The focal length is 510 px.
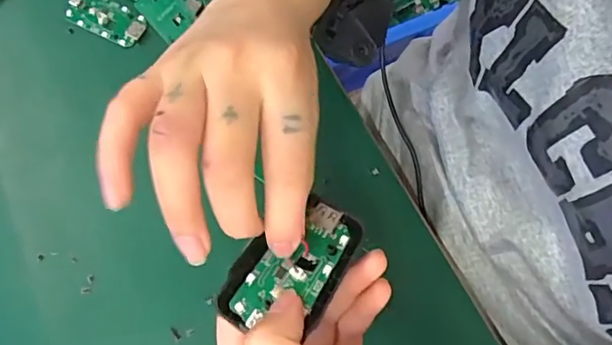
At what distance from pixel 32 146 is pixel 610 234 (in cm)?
34.2

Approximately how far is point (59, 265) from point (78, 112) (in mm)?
105

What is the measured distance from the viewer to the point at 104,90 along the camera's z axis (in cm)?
35.5

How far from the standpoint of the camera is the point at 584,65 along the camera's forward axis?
0.238 metres

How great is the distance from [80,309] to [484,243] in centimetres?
26.7

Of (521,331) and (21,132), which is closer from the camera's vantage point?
(21,132)

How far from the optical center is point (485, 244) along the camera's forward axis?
359 millimetres

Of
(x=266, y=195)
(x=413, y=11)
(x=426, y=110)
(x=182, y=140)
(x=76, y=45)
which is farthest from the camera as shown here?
(x=413, y=11)

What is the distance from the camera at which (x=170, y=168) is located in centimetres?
17.9

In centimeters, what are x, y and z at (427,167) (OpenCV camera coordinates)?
(9.2, -0.4, 40.1)

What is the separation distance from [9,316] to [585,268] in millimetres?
335

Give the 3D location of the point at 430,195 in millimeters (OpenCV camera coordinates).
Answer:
(93, 17, 397)

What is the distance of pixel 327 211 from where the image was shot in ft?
0.795

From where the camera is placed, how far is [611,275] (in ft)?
0.852

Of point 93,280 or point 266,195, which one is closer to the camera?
point 266,195

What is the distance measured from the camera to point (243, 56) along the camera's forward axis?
0.199 meters

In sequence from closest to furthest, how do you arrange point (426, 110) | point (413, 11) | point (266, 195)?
point (266, 195), point (426, 110), point (413, 11)

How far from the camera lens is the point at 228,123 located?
0.188 metres

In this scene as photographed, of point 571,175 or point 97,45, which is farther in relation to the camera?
point 97,45

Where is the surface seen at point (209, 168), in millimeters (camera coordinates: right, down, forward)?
(-36, -2, 184)

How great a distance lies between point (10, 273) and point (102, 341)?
0.075 m

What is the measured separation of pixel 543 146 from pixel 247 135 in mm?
165

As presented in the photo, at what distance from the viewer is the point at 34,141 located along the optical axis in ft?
1.109
